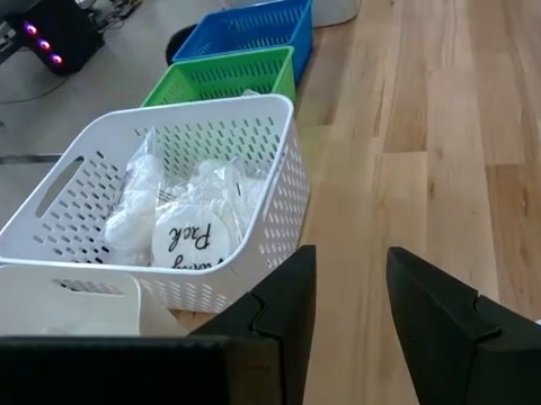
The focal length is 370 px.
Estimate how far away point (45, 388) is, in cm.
3.6
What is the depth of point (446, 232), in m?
0.26
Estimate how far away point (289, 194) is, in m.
0.26
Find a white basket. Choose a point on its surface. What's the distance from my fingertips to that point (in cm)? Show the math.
Where the fingertips would meet: pixel (355, 269), depth ≈ 11.0 cm
White basket: pixel (240, 127), depth ≈ 29.4 cm
Ahead = object depth - fingertip depth = 29.4 - 11.0 = 18.4 cm
Right of the fingertips ≈ -7.5 cm
Down from the fingertips ≈ -8.2 cm
Total distance = sqrt(ahead^2 + right^2 + down^2) = sqrt(18.4^2 + (-7.5)^2 + (-8.2)^2) = 21.5 cm
